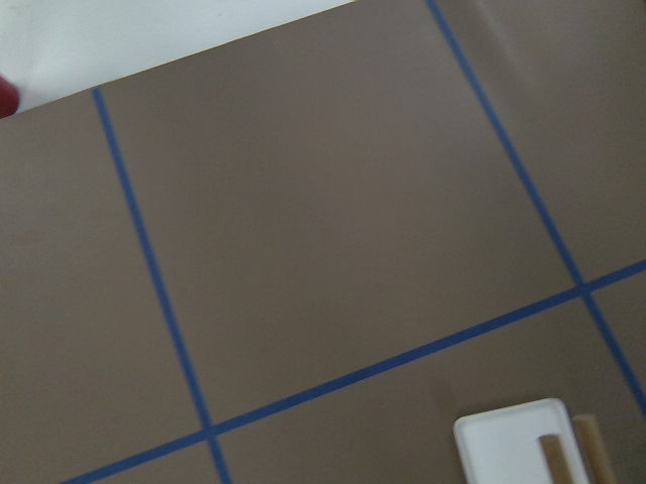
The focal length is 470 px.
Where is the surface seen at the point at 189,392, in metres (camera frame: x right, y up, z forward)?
(-0.130, -0.144, 0.457)

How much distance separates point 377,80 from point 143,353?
381mm

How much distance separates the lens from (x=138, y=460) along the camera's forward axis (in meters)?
0.445

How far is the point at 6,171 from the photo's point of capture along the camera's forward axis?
0.506m

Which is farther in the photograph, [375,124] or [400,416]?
[375,124]

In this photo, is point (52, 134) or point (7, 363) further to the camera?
point (52, 134)

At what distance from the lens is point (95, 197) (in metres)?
0.499

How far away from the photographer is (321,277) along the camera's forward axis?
47.8cm

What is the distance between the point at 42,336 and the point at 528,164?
0.531 metres

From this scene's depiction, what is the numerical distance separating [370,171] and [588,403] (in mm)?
313

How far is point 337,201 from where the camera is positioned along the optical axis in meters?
0.495

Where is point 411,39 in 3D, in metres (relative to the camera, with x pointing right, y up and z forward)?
(0.100, 0.234, 0.534)

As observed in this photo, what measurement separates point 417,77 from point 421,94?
0.021 m

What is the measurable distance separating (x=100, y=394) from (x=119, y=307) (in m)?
0.086

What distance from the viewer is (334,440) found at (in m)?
0.446

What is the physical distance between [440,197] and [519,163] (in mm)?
93

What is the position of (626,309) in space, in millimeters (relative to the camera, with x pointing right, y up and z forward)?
(303, -64, 468)

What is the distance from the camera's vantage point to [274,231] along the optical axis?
1.604 feet

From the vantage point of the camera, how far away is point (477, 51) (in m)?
0.530

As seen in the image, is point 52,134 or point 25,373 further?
point 52,134

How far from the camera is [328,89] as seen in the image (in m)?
0.522
